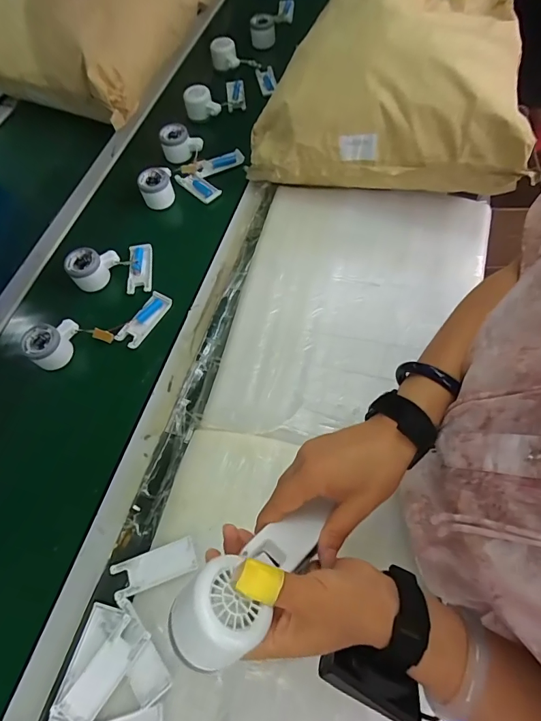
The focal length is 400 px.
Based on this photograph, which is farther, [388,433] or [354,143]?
[354,143]

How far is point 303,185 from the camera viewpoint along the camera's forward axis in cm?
75.4

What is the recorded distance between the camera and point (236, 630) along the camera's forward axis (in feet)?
0.82

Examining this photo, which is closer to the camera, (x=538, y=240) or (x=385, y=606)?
(x=385, y=606)

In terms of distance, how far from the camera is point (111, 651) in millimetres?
445

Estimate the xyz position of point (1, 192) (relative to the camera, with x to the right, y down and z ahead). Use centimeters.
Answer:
(-62.1, -38.7, 92.1)

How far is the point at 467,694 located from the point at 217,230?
28.41 inches

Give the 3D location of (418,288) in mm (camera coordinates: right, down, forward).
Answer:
(240, -116, 646)

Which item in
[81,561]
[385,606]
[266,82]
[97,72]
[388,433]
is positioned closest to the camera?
[385,606]

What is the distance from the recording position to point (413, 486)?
0.44 m

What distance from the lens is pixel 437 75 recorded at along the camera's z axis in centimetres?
57.4

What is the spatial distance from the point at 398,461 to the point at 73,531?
44.4 centimetres

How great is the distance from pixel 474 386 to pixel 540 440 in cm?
5.8

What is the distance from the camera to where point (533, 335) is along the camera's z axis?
0.26m

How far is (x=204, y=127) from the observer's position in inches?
34.45

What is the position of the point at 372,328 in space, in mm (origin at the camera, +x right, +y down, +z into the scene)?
(160, -50, 627)

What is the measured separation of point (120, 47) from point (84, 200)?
1.121ft

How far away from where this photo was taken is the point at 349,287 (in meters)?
0.66

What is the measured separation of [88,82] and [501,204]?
37.09 inches

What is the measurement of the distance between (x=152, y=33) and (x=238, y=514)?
1.03 metres

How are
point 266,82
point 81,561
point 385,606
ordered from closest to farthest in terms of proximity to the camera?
point 385,606, point 81,561, point 266,82

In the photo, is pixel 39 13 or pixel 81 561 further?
pixel 39 13

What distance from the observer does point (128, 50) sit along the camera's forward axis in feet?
2.89
